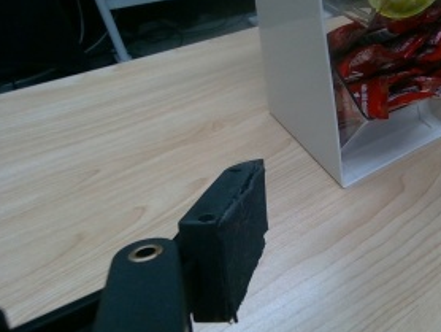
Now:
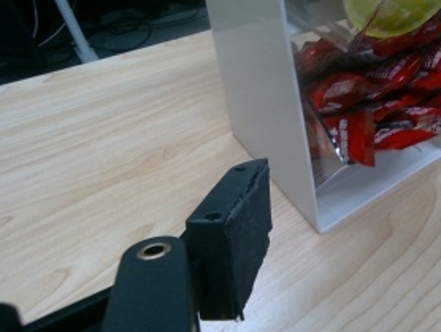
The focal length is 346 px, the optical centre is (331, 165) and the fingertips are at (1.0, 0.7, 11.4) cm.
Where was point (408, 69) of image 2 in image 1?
[415, 44]
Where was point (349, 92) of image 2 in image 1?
[369, 59]
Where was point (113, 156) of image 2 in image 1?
[172, 127]
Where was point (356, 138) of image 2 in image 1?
[374, 99]
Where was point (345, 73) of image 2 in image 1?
[365, 47]
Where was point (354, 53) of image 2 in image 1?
[373, 31]
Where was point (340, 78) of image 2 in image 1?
[362, 49]
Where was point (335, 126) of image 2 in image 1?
[357, 90]
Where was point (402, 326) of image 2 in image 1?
[410, 257]
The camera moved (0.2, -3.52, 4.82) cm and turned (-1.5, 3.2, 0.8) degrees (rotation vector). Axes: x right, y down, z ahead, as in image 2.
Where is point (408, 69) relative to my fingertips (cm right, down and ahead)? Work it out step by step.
In image 1: (415, 44)
Lens distortion: small
Without the rotation = (415, 44) rotated by (1.5, -3.2, -0.8) degrees = (394, 34)
Shift in y = 34 − 69 = -35 px
Pixels from centre = 34 − 165 = -131 px
Depth = (focal length × move down − pixels from centre × move ahead) / shift = (346 × (-3.52) − (-131) × 4.82) / (-35) = (-1217.92 − (-631.42)) / (-35) = -586.5 / (-35) = 16.8 cm
Right of the camera = (x − centre x) × depth / focal length = (408 − 331) × 16.8 / 346 = 3.7 cm
Down from the camera = (y − centre y) × depth / focal length = (69 − 165) × 16.8 / 346 = -4.7 cm
From the fingertips = (right, down, depth) − fingertips = (3.7, -4.7, 16.8) − (1.0, 0.7, 11.4) = (2.7, -5.4, 5.4) cm
Would the fingertips close on that exact spot? no
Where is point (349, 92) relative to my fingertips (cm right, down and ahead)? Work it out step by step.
In image 1: (369, 59)
Lens distortion: small
Without the rotation = (369, 59) rotated by (1.5, -3.2, -0.8) degrees = (348, 49)
Shift in y = 49 − 92 = -43 px
Pixels from centre = 49 − 165 = -116 px
Depth = (focal length × move down − pixels from centre × move ahead) / shift = (346 × (-3.52) − (-116) × 4.82) / (-43) = (-1217.92 − (-559.12)) / (-43) = -658.8 / (-43) = 15.3 cm
Right of the camera = (x − centre x) × depth / focal length = (349 − 331) × 15.3 / 346 = 0.8 cm
Down from the camera = (y − centre y) × depth / focal length = (92 − 165) × 15.3 / 346 = -3.2 cm
From the fingertips = (right, down, depth) − fingertips = (0.8, -3.2, 15.3) − (1.0, 0.7, 11.4) = (-0.2, -3.9, 3.9) cm
Would the fingertips close on that exact spot? no
